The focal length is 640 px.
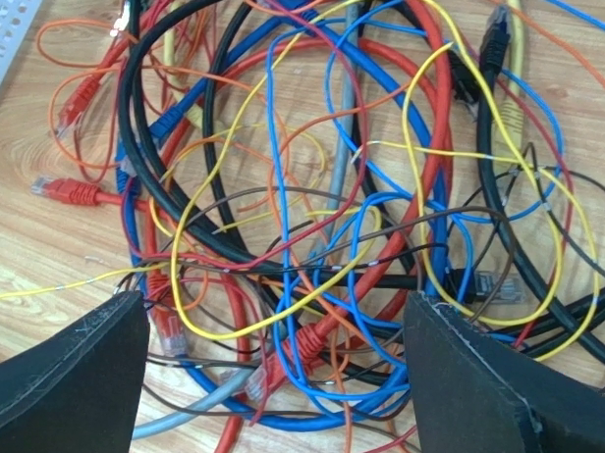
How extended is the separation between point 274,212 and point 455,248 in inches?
3.62

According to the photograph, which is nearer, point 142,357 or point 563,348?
point 142,357

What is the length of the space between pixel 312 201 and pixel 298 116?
51 millimetres

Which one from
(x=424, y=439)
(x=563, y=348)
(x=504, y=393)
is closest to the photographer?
(x=504, y=393)

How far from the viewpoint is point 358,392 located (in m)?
0.281

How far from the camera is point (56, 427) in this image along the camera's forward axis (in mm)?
88

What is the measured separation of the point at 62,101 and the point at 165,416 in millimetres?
223

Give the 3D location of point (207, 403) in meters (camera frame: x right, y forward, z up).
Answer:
(-0.043, 0.284, -0.080)

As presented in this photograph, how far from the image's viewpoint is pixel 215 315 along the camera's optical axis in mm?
318

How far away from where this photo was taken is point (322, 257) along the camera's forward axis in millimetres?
283

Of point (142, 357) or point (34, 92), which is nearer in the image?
point (142, 357)

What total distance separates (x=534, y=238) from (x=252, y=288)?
129 millimetres

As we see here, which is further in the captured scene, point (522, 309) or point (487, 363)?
point (522, 309)

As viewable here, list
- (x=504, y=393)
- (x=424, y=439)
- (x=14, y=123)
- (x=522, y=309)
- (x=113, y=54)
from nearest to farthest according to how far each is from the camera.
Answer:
(x=504, y=393) < (x=424, y=439) < (x=522, y=309) < (x=113, y=54) < (x=14, y=123)

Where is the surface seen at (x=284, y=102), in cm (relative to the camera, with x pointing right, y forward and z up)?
(-1.0, 34.5, 6.7)

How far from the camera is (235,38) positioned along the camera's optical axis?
0.369 m

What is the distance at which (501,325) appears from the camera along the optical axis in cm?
26.0

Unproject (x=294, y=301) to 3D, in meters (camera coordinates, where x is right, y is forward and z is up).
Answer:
(-0.004, 0.265, -0.031)

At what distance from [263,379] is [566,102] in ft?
0.616

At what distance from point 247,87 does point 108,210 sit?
0.107m

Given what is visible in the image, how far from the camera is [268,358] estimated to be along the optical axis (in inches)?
11.01

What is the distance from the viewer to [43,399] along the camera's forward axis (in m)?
0.084

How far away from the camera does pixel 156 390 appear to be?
0.318 m
